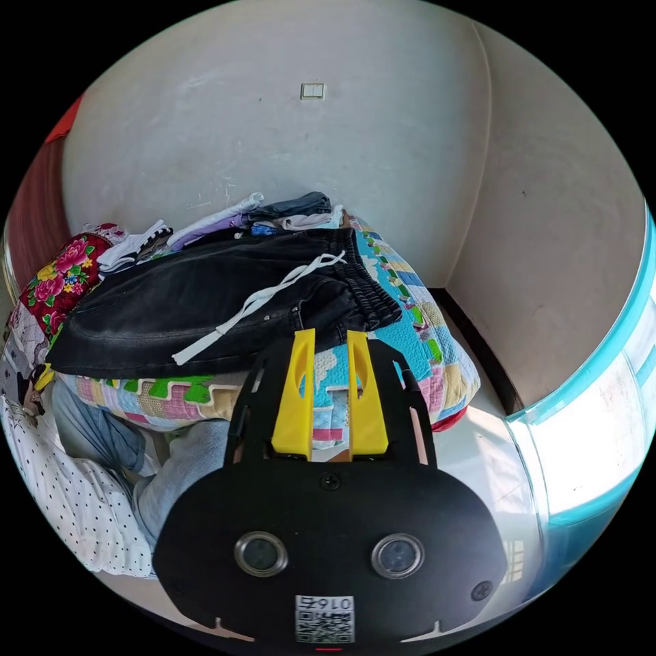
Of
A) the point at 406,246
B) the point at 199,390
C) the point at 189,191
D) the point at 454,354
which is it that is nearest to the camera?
the point at 199,390

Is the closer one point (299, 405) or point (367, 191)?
point (299, 405)

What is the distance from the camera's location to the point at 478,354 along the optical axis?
1085mm

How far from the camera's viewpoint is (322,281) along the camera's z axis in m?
0.323

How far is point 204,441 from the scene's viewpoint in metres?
0.248

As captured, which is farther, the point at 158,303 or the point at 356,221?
the point at 356,221

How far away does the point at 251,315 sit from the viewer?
11.60 inches

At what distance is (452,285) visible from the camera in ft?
4.320

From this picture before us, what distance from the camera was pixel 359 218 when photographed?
2.914ft

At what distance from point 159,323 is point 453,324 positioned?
163.6cm

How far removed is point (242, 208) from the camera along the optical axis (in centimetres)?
60.9

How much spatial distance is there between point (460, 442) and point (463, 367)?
0.734m

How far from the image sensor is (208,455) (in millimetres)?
232

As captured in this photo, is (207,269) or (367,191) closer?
(207,269)

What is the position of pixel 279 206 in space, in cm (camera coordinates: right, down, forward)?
(-17.8, -44.2, 57.6)

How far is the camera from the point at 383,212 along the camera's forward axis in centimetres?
94.4

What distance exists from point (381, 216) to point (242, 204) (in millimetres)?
743

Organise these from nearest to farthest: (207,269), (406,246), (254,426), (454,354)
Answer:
1. (254,426)
2. (454,354)
3. (207,269)
4. (406,246)

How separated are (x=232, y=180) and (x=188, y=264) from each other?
70.6 centimetres

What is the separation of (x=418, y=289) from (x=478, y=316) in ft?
3.474

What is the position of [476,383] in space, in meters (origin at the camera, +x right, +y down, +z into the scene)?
(0.299, 0.101, 0.319)

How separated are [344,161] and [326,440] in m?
1.109

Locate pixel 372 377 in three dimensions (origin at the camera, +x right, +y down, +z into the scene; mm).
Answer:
(19, 20, 84)
